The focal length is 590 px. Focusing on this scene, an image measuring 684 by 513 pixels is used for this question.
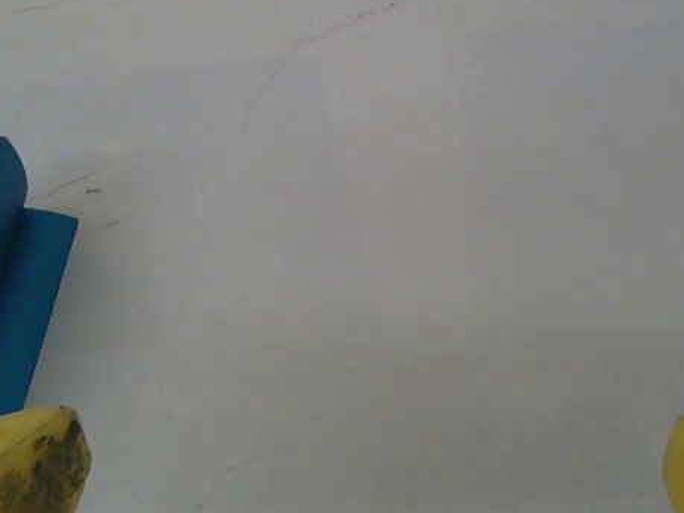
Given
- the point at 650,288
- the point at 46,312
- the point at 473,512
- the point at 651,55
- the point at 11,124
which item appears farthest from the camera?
the point at 11,124

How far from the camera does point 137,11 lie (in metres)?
0.33

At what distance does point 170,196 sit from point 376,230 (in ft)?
0.29

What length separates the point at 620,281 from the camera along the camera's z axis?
0.18 metres

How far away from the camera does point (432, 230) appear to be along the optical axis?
0.20 m

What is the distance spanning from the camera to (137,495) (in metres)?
0.17

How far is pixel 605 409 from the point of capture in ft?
0.52

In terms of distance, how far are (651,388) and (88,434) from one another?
16.4 cm

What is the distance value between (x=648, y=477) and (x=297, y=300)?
0.370 feet

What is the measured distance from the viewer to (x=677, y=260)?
0.18 meters

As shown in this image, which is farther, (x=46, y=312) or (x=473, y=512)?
(x=46, y=312)

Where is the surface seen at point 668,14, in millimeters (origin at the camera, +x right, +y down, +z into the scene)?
(147, -109, 251)

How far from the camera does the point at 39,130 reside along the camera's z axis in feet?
0.92

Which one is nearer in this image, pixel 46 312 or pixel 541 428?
pixel 541 428

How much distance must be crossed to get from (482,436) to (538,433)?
15 mm

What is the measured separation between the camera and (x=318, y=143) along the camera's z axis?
0.24m

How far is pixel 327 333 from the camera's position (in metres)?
0.19

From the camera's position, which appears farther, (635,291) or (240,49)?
(240,49)

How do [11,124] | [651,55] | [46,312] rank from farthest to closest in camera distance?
[11,124], [651,55], [46,312]

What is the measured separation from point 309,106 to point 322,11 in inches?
3.00

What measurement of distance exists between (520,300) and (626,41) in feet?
0.47

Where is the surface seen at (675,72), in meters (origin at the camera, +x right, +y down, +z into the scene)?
(0.136, -0.075, 0.229)

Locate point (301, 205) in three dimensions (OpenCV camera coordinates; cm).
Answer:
(-1.5, -2.0, 22.1)
